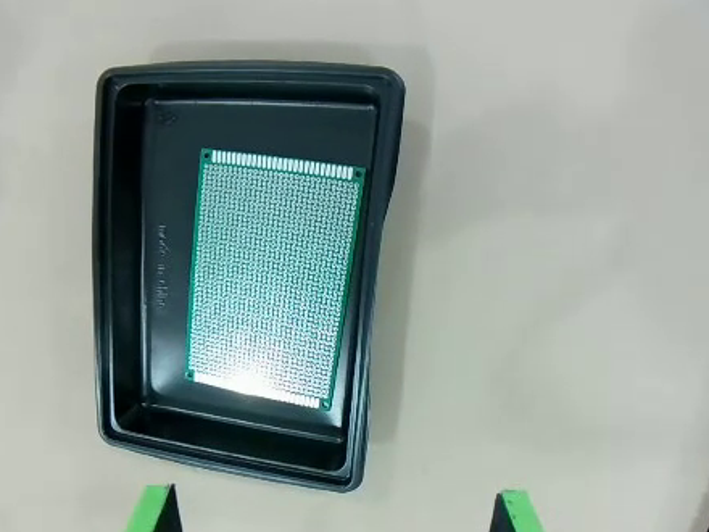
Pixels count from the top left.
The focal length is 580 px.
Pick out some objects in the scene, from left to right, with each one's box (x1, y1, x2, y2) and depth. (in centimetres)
- black plastic tray: [93, 61, 404, 490]; 26.3 cm
- green perforated circuit board: [185, 150, 366, 408]; 26.8 cm

